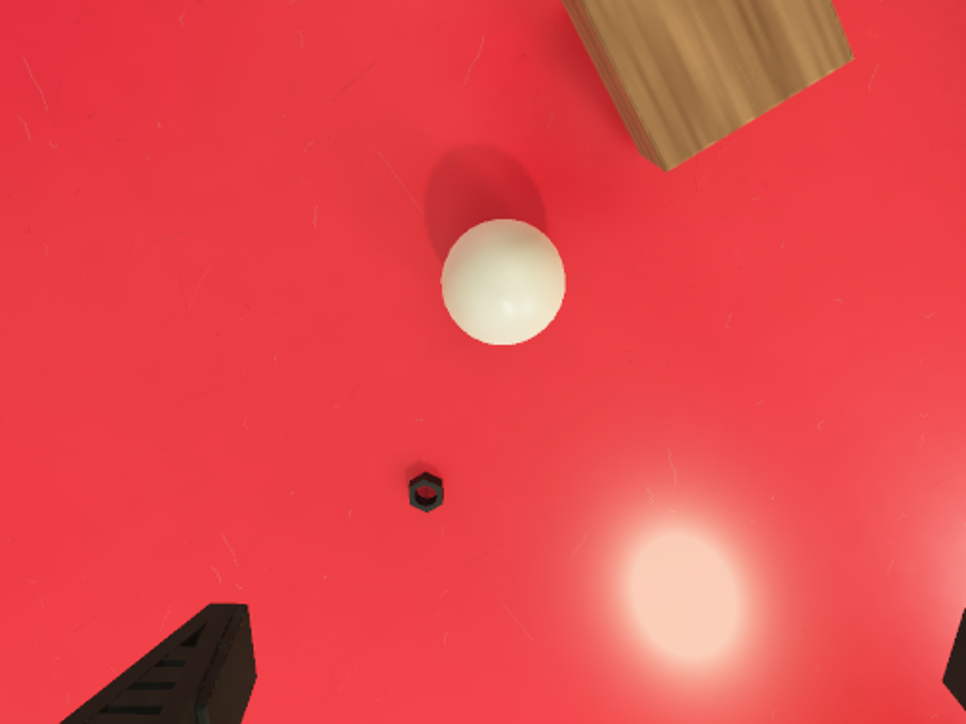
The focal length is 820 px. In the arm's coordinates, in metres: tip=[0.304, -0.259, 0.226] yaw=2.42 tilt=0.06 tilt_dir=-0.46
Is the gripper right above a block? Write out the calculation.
Block: at (707, 27)
Spot straight below the gripper: (549, 310)
Gap right in the picture ≈ 0.034 m
Gap up in the picture ≈ 0.078 m
Picture right, in the arm's axes = (cos(yaw), sin(yaw)) = (cos(2.42), sin(2.42)) = (-0.751, 0.661)
Picture up, in the arm's axes = (-sin(yaw), cos(yaw)) = (-0.661, -0.751)
Move = gap right * picture right + gap up * picture up = 0.034 * (-0.751, 0.661) + 0.078 * (-0.661, -0.751) = (-0.077, -0.036) m
Target = tip + move = (0.304, -0.259) + (-0.077, -0.036) = (0.227, -0.295) m
Distance to move = sqrt((-0.077)^2 + (-0.036)^2) = 0.085 m
Lined up (within 0.02 m)? 0.085 >= 0.02, so no
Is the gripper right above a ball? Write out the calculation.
Ball: at (503, 282)
Spot straight below the gripper: (549, 310)
Gap right in the picture ≈ -0.014 m
Gap up in the picture ≈ 0.010 m
Picture right, in the arm's axes = (cos(yaw), sin(yaw)) = (cos(2.42), sin(2.42)) = (-0.751, 0.661)
Picture up, in the arm's axes = (-sin(yaw), cos(yaw)) = (-0.661, -0.751)
Move = gap right * picture right + gap up * picture up = -0.014 * (-0.751, 0.661) + 0.010 * (-0.661, -0.751) = (0.004, -0.017) m
Target = tip + move = (0.304, -0.259) + (0.004, -0.017) = (0.308, -0.276) m
Distance to move = sqrt(0.004^2 + (-0.017)^2) = 0.017 m
Lined up (within 0.02 m)? 0.017 < 0.02, so yes
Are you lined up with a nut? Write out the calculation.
Nut: at (425, 502)
Spot straight below the gripper: (549, 310)
Gap right in the picture ≈ -0.043 m
Gap up in the picture ≈ -0.086 m
Picture right, in the arm's axes = (cos(yaw), sin(yaw)) = (cos(2.42), sin(2.42)) = (-0.751, 0.661)
Picture up, in the arm's axes = (-sin(yaw), cos(yaw)) = (-0.661, -0.751)
Move = gap right * picture right + gap up * picture up = -0.043 * (-0.751, 0.661) + (-0.086) * (-0.661, -0.751) = (0.089, 0.036) m
Target = tip + move = (0.304, -0.259) + (0.089, 0.036) = (0.393, -0.223) m
Distance to move = sqrt(0.089^2 + 0.036^2) = 0.096 m
Lined up (within 0.02 m)? 0.096 >= 0.02, so no
